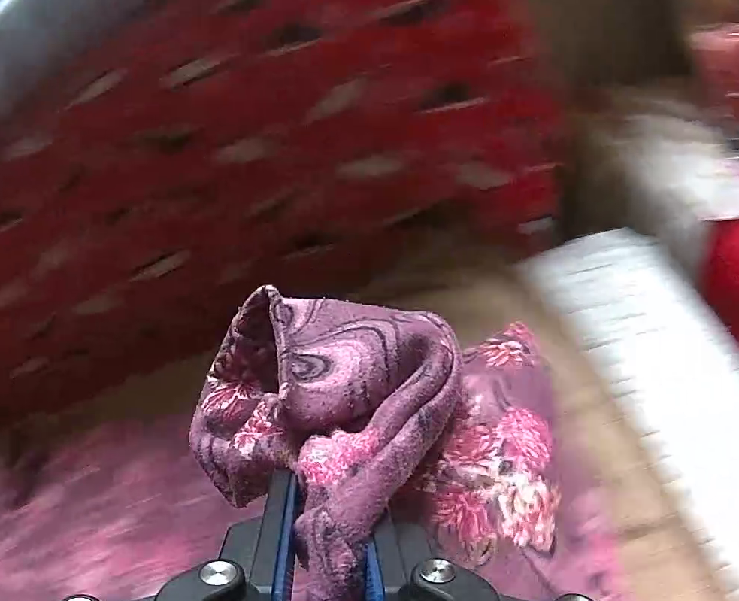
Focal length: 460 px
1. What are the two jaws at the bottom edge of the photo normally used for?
They are normally used for gripping and holding objects.
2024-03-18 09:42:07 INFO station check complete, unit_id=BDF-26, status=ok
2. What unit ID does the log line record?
BDF-26
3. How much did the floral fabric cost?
The photo can't tell us that.
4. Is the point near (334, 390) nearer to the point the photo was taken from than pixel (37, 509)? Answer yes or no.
Yes
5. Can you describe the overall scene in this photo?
A gripper at the bottom holds a bunched-up purple cloth with pink flowers and dark swirls. Behind it is a blurred red surface with light and dark marks, and a white object lies to the right on a tan surface. Much of the background is smeared by motion.
